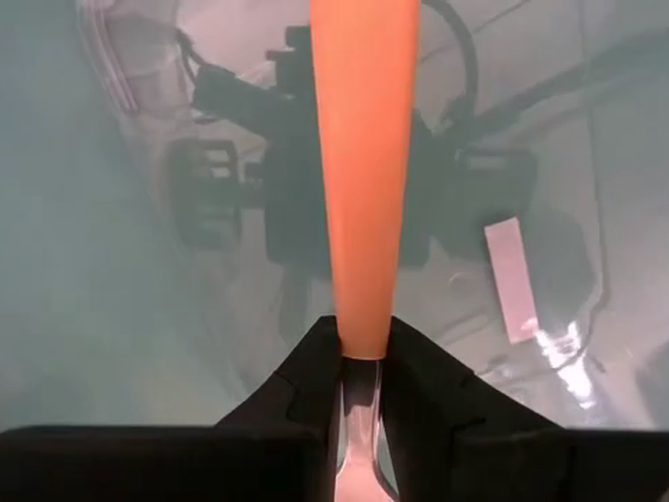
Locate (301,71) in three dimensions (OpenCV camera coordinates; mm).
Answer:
(-9, -46, 117)

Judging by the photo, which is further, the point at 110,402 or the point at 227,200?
the point at 110,402

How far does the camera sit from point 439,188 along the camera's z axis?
130mm

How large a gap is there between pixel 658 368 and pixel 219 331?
150 millimetres

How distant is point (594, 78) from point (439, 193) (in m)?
0.048

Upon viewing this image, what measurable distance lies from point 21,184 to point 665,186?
186 millimetres

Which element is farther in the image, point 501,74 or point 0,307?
point 0,307

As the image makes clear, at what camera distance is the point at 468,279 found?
0.462ft

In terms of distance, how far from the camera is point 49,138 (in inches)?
4.78

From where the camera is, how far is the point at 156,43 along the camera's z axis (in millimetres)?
113

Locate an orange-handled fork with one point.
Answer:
(361,166)

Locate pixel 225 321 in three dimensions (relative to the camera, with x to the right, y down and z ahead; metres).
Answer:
(-0.035, 0.023, 0.144)

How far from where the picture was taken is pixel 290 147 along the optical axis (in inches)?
4.90

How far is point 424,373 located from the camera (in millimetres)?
75

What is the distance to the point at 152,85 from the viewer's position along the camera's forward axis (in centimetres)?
11.7

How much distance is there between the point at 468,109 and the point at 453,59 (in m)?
0.013

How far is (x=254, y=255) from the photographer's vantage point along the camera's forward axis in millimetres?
136
